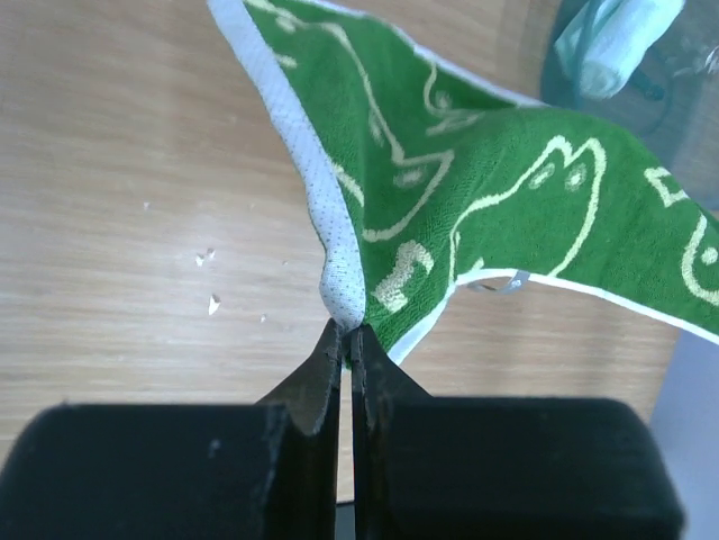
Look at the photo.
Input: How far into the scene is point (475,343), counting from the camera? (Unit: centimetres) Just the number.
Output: 53.3
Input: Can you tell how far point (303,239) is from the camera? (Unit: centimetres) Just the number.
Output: 40.6
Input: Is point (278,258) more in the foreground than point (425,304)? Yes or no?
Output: No.
